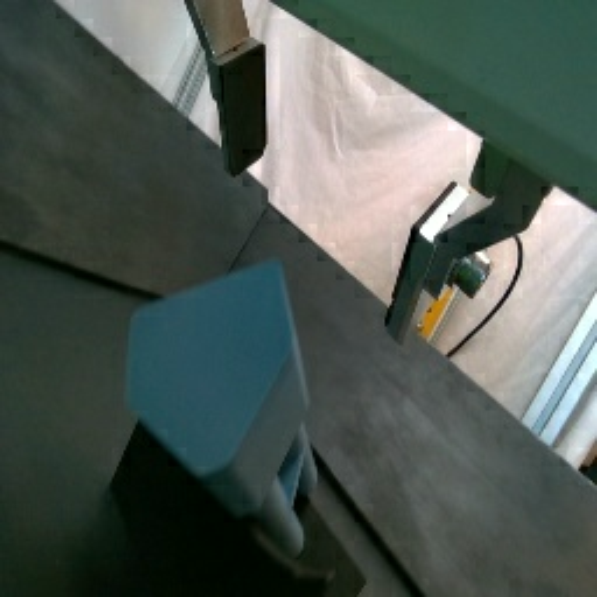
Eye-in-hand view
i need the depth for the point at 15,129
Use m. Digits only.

0.326

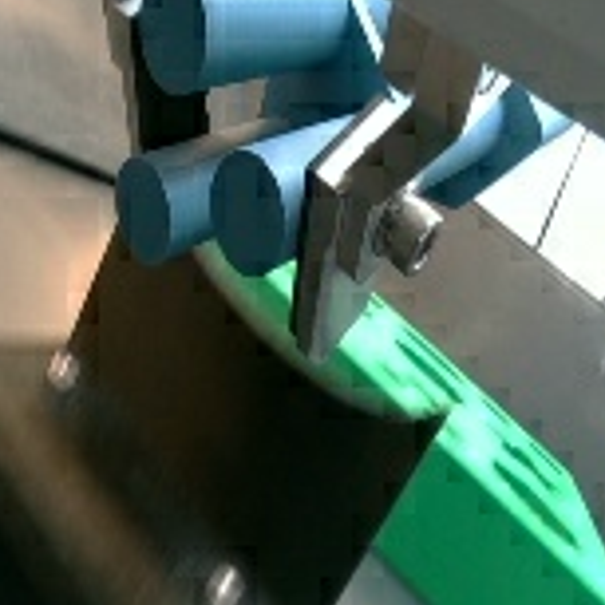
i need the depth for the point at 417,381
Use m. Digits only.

0.343

